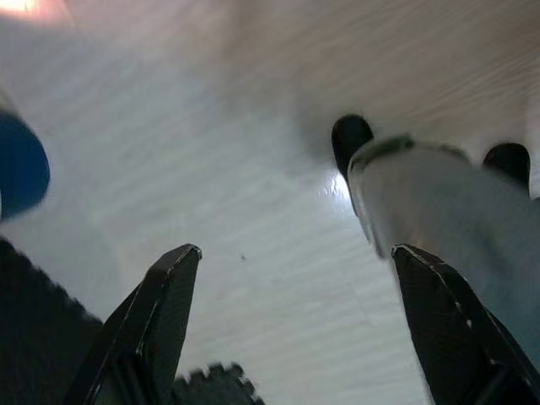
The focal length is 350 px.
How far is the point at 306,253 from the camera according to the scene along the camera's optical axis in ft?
2.068

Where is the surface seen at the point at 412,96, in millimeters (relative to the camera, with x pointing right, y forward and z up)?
(215, 530, 164)

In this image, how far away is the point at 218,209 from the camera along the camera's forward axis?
2.057ft

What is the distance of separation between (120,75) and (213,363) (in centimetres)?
60.3

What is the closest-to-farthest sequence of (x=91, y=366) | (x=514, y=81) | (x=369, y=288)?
1. (x=91, y=366)
2. (x=514, y=81)
3. (x=369, y=288)

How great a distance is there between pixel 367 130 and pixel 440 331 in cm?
50.4

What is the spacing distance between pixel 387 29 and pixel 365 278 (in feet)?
1.363

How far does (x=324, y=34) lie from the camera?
0.524 metres

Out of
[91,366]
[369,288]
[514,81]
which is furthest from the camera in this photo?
[369,288]

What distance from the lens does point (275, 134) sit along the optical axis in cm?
57.2

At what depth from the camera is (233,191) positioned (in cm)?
61.4

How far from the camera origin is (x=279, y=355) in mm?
705

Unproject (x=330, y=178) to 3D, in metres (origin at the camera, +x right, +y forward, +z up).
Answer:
(0.097, 0.588, 0.040)

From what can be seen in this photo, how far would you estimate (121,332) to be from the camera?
2.73 inches

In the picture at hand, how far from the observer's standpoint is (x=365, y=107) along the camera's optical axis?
545 millimetres

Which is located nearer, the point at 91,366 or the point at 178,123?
the point at 91,366

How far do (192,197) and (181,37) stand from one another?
0.883 feet

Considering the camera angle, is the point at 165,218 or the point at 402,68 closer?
the point at 402,68

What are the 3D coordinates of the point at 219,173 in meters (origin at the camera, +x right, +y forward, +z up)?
(-0.095, 0.606, 0.051)

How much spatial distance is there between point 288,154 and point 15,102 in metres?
0.517

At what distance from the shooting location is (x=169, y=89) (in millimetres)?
575
